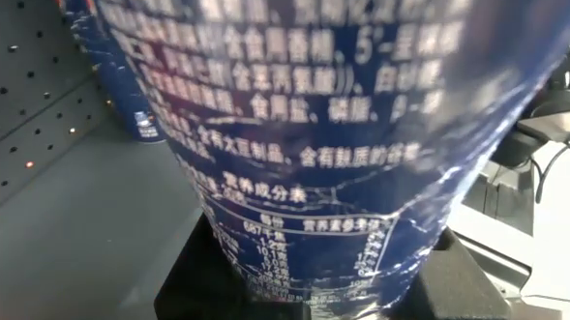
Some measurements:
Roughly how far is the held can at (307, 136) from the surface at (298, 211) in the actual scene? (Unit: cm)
1.4 centimeters
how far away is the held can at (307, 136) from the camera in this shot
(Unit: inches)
1.5 inches
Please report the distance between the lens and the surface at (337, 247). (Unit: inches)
2.1 inches
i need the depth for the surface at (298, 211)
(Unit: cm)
4.8 centimeters
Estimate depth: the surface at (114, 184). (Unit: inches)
12.6 inches
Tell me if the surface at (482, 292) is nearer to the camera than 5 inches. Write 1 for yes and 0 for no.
1
